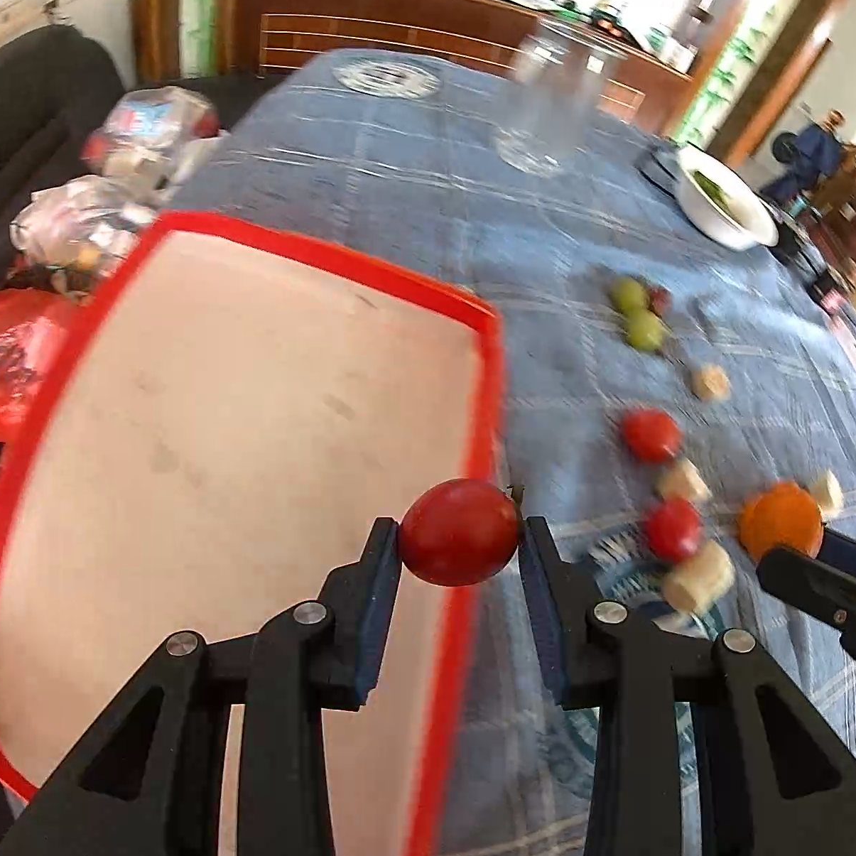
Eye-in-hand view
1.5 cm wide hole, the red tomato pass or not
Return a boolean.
False
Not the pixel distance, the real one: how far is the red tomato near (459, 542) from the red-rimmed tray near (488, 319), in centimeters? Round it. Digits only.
15
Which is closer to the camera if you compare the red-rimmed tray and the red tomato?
red tomato
